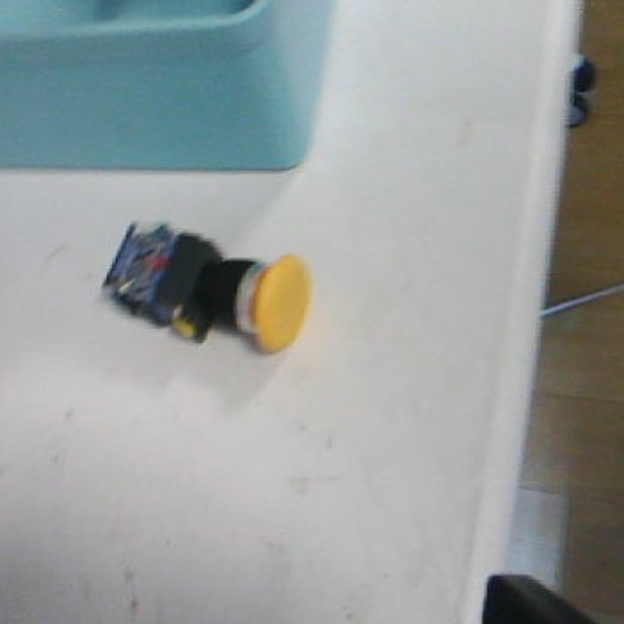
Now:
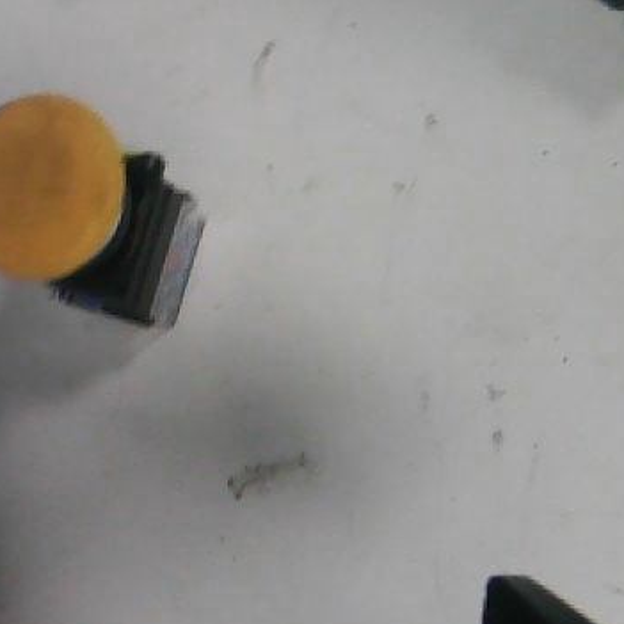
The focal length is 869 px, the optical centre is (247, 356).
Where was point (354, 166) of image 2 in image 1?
[27, 451]
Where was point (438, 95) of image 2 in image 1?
[71, 397]
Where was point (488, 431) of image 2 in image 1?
[128, 602]
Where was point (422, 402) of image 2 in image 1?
[84, 595]
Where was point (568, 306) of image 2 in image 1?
[163, 508]
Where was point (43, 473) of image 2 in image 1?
out of view
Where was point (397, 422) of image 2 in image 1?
[70, 613]
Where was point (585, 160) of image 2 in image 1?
[160, 416]
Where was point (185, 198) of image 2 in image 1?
out of view
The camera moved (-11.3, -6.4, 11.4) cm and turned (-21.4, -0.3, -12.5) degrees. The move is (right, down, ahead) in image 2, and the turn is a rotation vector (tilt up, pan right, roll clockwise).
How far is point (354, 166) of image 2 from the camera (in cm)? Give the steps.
Match in image 1: (27, 451)
Lens distortion: small
Corrected for the turn = (27, 451) rotated by (21.4, 0.3, 12.5) degrees = (44, 71)
Disparity in x = 44 - 354 = -310 px
Pixels from centre = 44 - 247 = -203 px
Depth = (focal length * move right - pixels from centre * move ahead) / disparity = (869 * (-11.3) - (-203) * 11.4) / (-310) = (-9819.7 - (-2314.2)) / (-310) = -7505.5 / (-310) = 24.2 cm
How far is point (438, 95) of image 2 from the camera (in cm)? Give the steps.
Match in image 1: (71, 397)
Lens distortion: small
Corrected for the turn = (71, 397) rotated by (21.4, 0.3, 12.5) degrees = (97, 22)
Disparity in x = 97 - 438 = -341 px
Pixels from centre = 97 - 247 = -150 px
Depth = (focal length * move right - pixels from centre * move ahead) / disparity = (869 * (-11.3) - (-150) * 11.4) / (-341) = (-9819.7 - (-1710)) / (-341) = -8109.7 / (-341) = 23.8 cm
